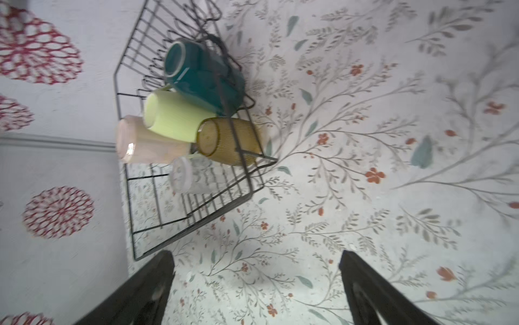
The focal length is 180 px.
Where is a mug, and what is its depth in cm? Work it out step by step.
Position in the image: (190, 60)
Endpoints: (190, 101), (218, 55)
Size in pixels = sqrt((218 - 190)**2 + (101 - 55)**2) = 54 px
Physical size ~ 7.6 cm
Distance from the camera = focal length * physical size / size in pixels = 180 * 7.6 / 54 = 25.3 cm
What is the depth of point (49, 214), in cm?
62.2
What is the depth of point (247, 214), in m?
0.332
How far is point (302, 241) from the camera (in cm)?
26.6
